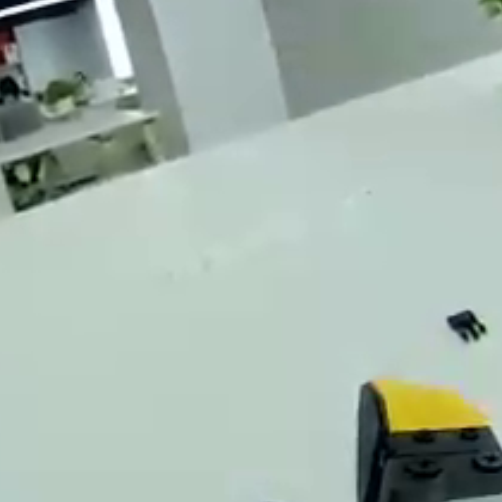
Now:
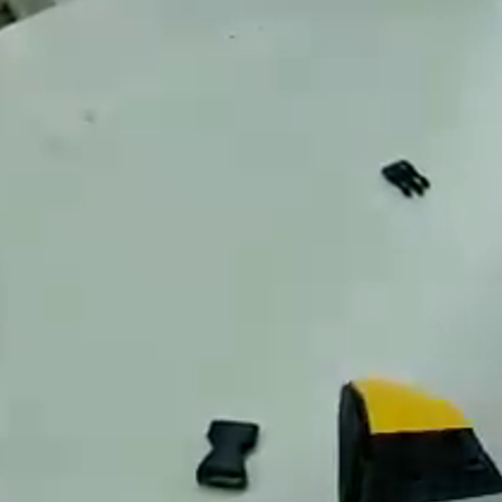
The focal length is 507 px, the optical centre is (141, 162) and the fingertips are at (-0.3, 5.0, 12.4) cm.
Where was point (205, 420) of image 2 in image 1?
out of view
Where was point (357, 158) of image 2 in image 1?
[429, 306]
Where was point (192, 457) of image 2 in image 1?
out of view
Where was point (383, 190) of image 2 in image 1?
[445, 334]
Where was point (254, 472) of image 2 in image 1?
out of view
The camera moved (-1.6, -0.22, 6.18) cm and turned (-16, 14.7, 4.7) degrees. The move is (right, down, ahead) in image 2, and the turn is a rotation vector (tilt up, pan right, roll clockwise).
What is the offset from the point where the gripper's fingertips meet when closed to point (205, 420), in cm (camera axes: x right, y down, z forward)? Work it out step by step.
Match in image 1: out of view, so can't triangulate
Depth ~ 18.9 cm
Right of the camera ~ 2.6 cm
Down from the camera ~ 10.6 cm
From the fingertips = (right, down, depth) - fingertips = (2.6, 10.6, 18.9) - (-0.3, 5.0, 12.4) = (2.9, 5.6, 6.5) cm
Between the fingers? no
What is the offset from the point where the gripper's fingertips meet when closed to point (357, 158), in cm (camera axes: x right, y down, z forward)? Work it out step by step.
Match in image 1: (429, 306)
Lens distortion: too large to triangulate
Depth ~ 31.1 cm
Right of the camera ~ 14.1 cm
Down from the camera ~ -0.3 cm
From the fingertips = (right, down, depth) - fingertips = (14.1, -0.3, 31.1) - (-0.3, 5.0, 12.4) = (14.4, -5.3, 18.7) cm
Between the fingers? no
